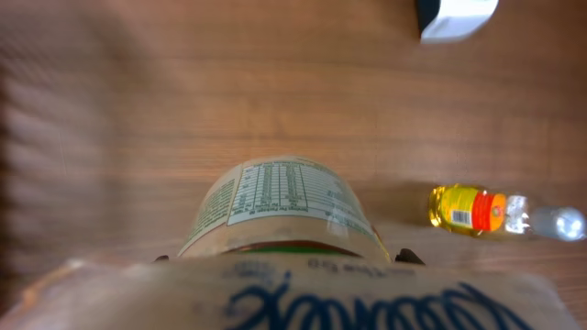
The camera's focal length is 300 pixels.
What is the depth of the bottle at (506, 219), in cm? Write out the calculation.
Actual size ≈ 4.7 cm
Opposite edges: (504, 238), (510, 194)
Size in pixels = √((510 − 504)² + (238 − 194)²) = 44 px
Depth = focal length × actual size / size in pixels = 300 × 4.7 / 44 = 32.0 cm
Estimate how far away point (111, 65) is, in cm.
33.2
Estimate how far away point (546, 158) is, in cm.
46.7
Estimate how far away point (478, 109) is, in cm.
44.2
